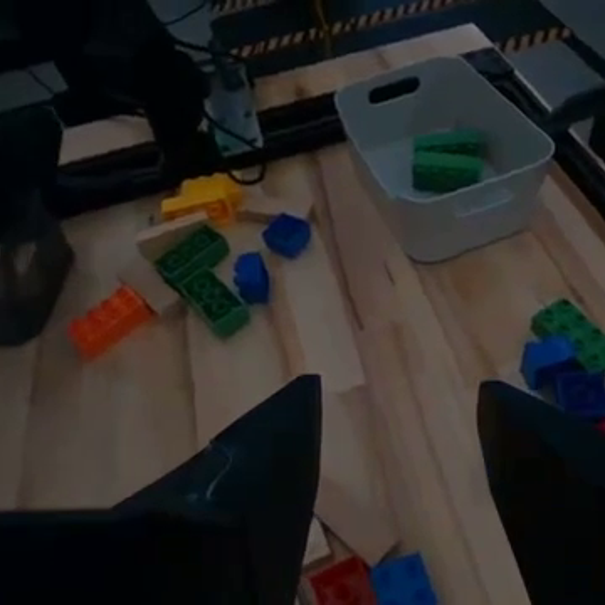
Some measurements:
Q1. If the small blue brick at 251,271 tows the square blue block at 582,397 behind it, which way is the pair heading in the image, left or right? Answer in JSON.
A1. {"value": "left"}

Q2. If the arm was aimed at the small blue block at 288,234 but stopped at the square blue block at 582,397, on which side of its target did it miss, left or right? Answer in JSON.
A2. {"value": "right"}

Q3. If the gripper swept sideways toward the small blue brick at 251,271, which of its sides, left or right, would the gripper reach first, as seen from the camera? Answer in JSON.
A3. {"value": "right"}

